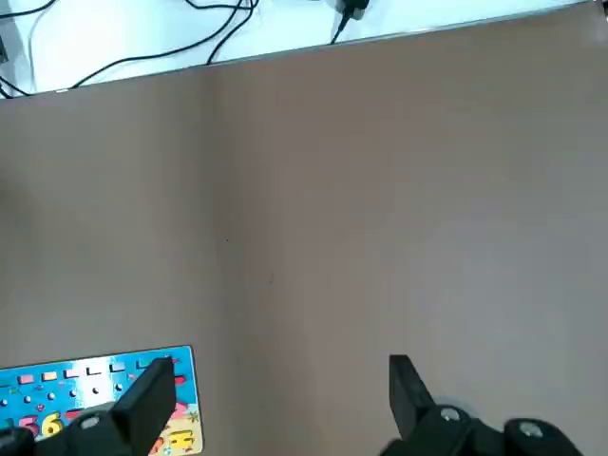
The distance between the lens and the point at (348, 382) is 617 mm.
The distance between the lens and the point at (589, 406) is 619 mm.
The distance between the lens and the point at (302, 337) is 618 mm.
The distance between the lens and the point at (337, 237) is 624 mm.
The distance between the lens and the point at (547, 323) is 623 mm.
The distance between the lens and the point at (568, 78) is 635 mm.
